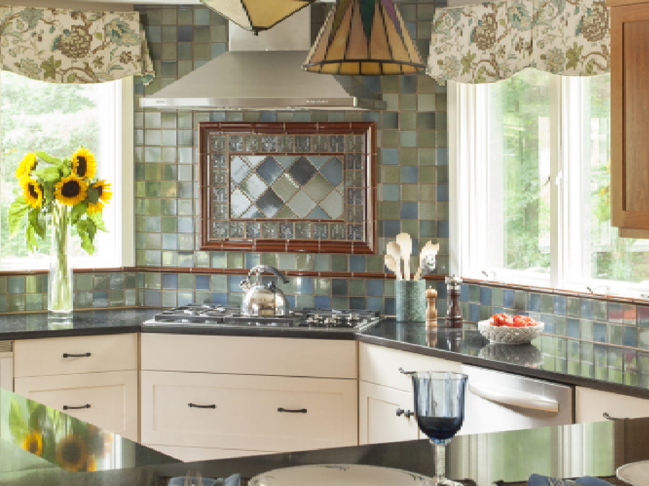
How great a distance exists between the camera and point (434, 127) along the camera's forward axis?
526cm

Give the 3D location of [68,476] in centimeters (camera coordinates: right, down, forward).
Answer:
(-41, 38, 191)

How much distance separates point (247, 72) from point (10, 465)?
3.22 meters

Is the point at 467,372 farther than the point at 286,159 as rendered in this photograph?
No

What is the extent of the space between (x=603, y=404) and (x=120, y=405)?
213 cm

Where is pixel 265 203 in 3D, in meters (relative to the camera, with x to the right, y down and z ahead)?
(-0.27, -0.18, 5.46)

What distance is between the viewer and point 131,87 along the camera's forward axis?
18.0 feet

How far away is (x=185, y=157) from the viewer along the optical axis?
5487 mm

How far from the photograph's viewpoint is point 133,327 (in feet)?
16.2

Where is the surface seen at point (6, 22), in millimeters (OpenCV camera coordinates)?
(-1384, -957, 5141)

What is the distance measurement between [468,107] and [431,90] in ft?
0.62

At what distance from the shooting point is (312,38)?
16.7 ft

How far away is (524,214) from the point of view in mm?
4985

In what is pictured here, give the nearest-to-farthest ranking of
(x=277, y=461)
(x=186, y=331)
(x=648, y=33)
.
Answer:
(x=277, y=461)
(x=648, y=33)
(x=186, y=331)

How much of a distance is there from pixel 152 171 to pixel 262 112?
23.2 inches

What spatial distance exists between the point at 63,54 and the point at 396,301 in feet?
6.01

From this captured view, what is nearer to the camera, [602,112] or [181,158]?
[602,112]

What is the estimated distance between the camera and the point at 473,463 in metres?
2.08

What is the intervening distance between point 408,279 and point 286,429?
0.82 m

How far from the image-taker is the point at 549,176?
4.86 metres

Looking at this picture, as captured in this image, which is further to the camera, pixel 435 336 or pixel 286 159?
pixel 286 159

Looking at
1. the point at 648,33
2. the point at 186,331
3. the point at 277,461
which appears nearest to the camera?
the point at 277,461

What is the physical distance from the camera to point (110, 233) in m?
5.54
